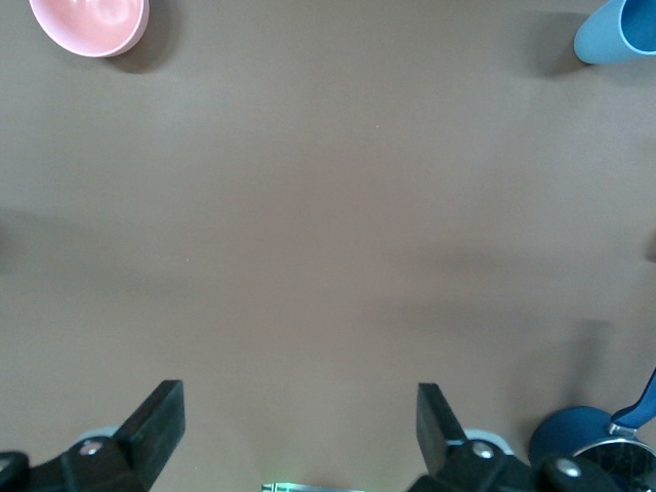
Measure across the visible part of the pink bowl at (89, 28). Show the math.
Physical size: about 11.6 cm
Edges: (43, 28), (145, 28)
Size in the image = 145 - 43 = 102 px
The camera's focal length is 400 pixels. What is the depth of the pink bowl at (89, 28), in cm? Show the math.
Depth = focal length * physical size / size in the image = 400 * 11.6 / 102 = 45.5 cm
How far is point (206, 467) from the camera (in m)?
0.687
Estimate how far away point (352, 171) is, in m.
0.556
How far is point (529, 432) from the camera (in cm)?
65.4
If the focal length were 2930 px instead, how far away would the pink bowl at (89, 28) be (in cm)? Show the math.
Depth = focal length * physical size / size in the image = 2930 * 11.6 / 102 = 333.2 cm
